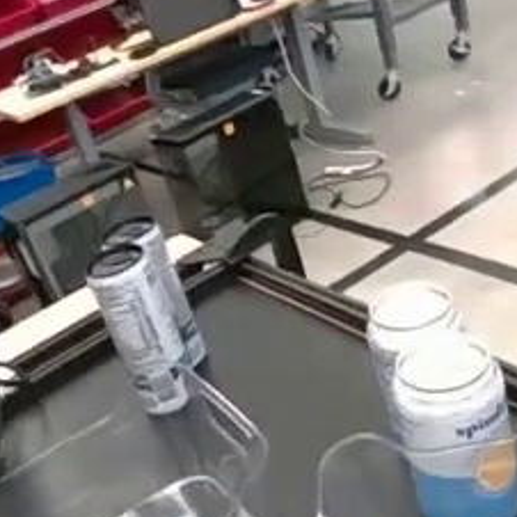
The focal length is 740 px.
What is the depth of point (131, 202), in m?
2.654
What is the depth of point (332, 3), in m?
4.244
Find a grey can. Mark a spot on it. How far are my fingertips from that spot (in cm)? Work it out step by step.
Where the fingertips would meet: pixel (270, 394), depth ≈ 10.9 cm
Grey can: pixel (122, 277), depth ≈ 62.1 cm
Forward = object depth − fingertip depth = 62.1 − 10.9 = 51.2 cm
Right of the fingertips ≈ -7.4 cm
Down from the fingertips ≈ -1.1 cm
Total distance = √(forward² + right² + down²) = √(51.2² + (-7.4)² + (-1.1)²) = 51.7 cm
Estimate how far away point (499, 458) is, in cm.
44.1
